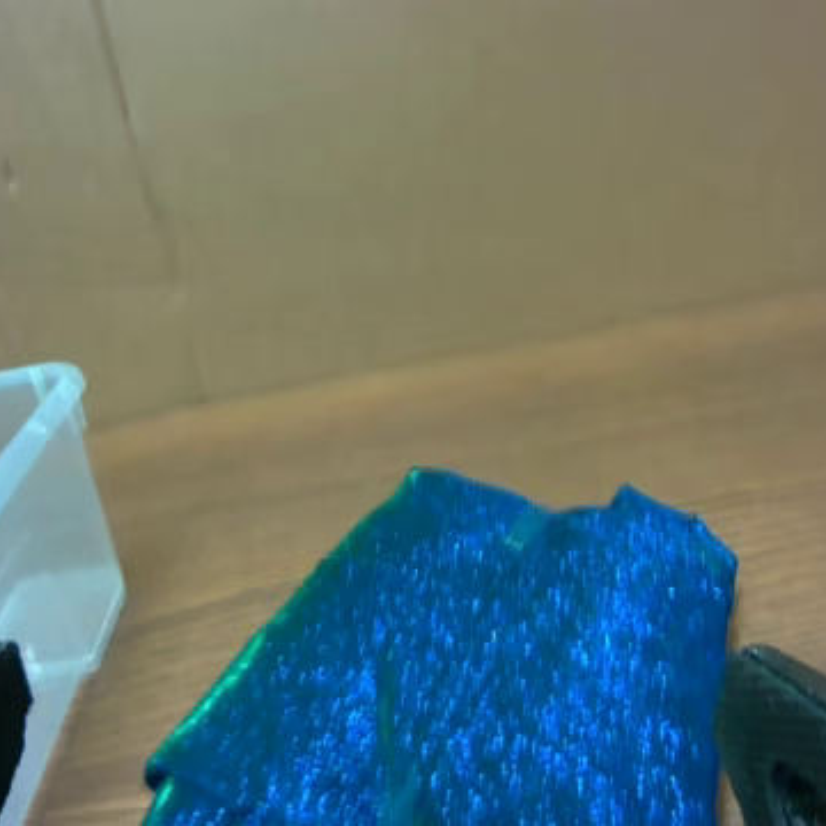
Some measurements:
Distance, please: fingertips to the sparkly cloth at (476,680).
About 20.9 cm
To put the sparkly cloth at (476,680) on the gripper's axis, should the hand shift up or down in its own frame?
Down
